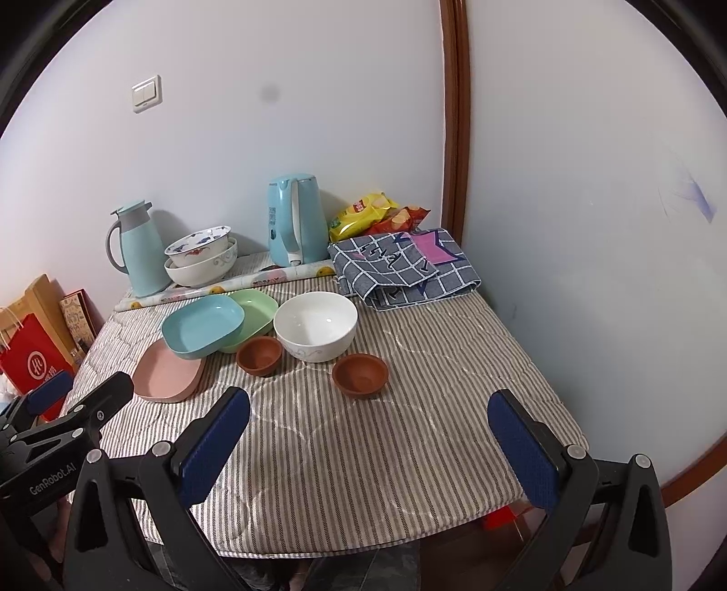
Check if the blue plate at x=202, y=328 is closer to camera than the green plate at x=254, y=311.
yes
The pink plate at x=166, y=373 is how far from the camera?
37.4 centimeters
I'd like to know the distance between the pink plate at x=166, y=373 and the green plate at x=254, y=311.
20.7 centimeters
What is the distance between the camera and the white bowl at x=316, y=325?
44.1 centimeters
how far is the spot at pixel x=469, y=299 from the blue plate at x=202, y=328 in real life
49.7 centimeters
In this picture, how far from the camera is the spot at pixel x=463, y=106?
56.1 centimeters
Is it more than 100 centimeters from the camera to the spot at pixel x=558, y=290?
no
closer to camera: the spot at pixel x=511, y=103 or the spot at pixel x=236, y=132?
the spot at pixel x=511, y=103
